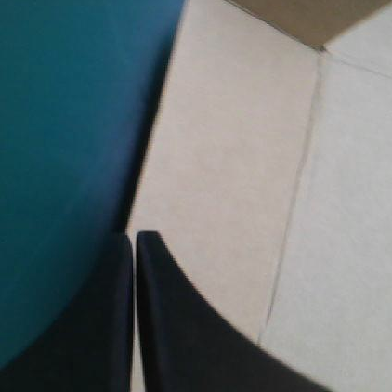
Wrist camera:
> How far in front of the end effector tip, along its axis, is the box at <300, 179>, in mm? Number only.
149
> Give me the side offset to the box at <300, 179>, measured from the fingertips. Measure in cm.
10.2 to the right
